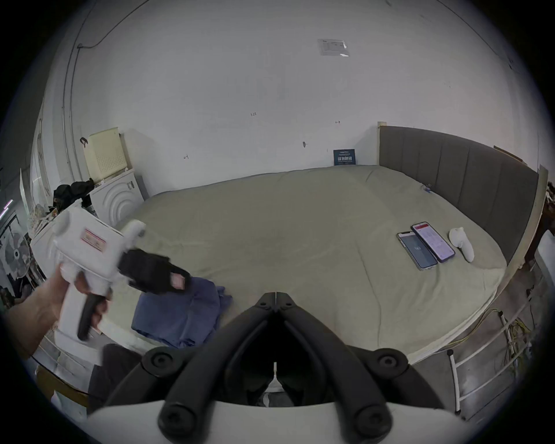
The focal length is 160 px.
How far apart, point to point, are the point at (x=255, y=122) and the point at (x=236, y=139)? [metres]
I get 0.198 m.

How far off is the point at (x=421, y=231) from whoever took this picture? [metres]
Its depth is about 0.382 m.

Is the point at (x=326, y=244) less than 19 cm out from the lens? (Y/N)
N

